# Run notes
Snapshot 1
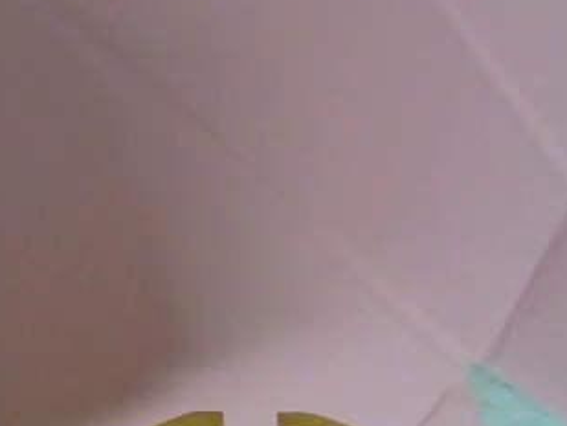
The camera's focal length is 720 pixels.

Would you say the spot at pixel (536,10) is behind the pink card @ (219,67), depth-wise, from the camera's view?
yes
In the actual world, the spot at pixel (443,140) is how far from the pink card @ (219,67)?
1.7 inches
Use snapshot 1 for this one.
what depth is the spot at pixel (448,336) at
5.4 inches
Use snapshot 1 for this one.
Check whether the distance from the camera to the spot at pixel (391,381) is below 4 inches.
no
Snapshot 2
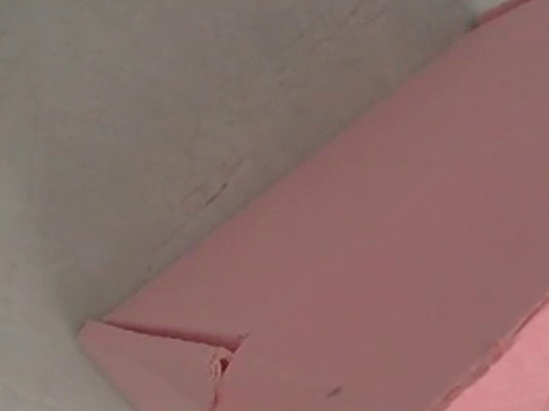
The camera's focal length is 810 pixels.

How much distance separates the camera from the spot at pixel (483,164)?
4.7 inches
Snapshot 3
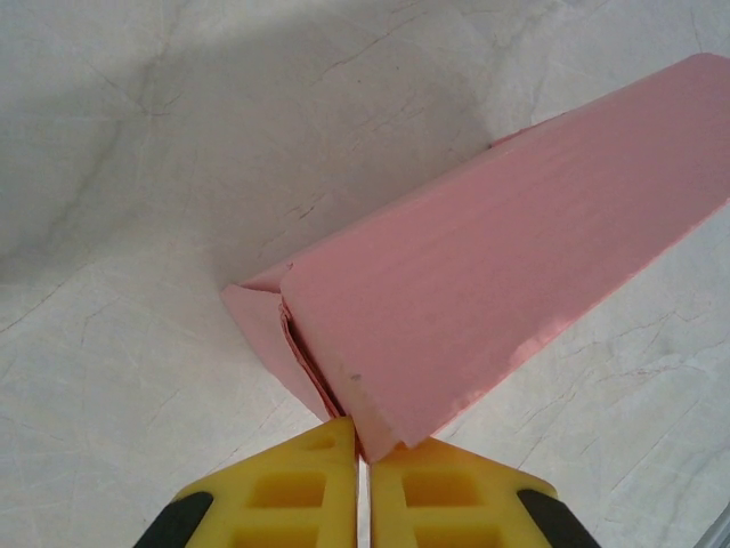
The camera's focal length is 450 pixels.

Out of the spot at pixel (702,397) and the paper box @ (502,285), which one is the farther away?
the spot at pixel (702,397)
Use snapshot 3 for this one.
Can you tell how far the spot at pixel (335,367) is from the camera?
3.2 inches
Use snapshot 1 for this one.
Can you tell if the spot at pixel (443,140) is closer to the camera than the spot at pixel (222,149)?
no
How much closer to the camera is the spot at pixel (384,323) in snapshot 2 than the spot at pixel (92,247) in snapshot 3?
2.7 inches
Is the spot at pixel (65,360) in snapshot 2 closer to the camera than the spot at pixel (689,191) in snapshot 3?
no
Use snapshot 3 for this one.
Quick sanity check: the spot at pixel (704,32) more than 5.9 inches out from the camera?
yes
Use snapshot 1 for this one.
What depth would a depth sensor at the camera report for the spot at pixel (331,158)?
4.4 inches
